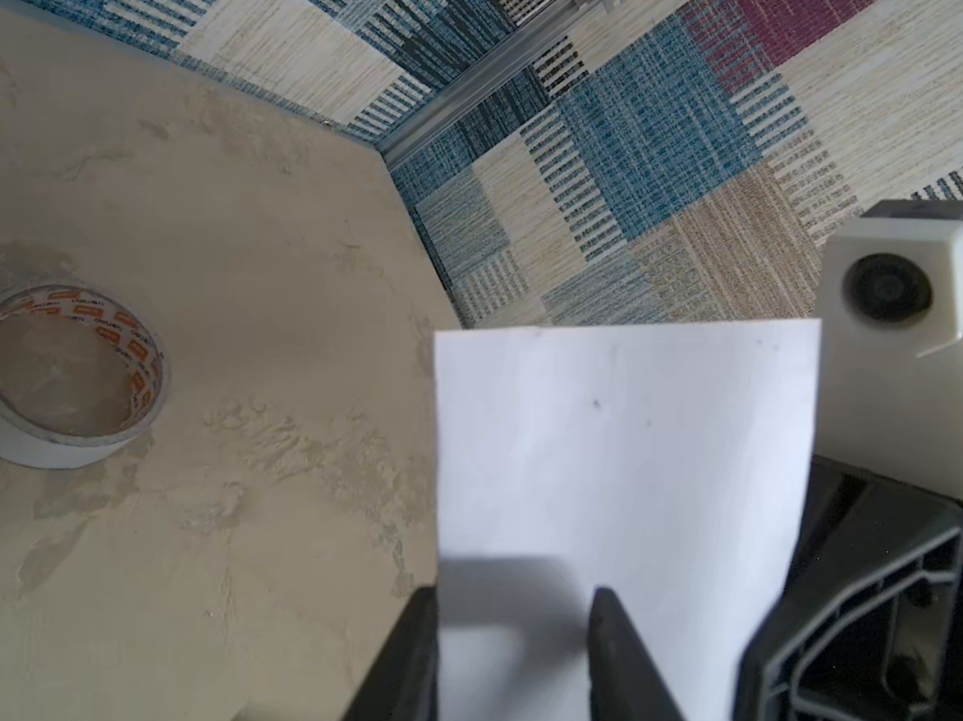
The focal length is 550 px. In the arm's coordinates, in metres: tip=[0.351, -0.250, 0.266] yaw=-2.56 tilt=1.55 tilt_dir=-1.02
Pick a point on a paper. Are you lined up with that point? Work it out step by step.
Paper: pixel (620, 440)
Spot straight below the gripper: (510, 620)
Error right in the picture ~ -0.011 m, after correcting for the viewing angle (in raw pixels, the point is right of the landing spot)
Error up in the picture ~ 0.011 m
Picture right, in the arm's axes = (cos(yaw), sin(yaw)) = (cos(-2.56), sin(-2.56)) = (-0.836, -0.549)
Picture up, in the arm's axes = (-sin(yaw), cos(yaw)) = (0.549, -0.836)
Move = error right * picture right + error up * picture up = -0.011 * (-0.836, -0.549) + 0.011 * (0.549, -0.836) = (0.015, -0.003) m
New position = tip + move = (0.351, -0.250) + (0.015, -0.003) = (0.366, -0.253) m
Distance to move = sqrt(0.015**2 + (-0.003)**2) = 0.015 m
Lined up (within 0.02 m)? 0.015 < 0.02, so yes
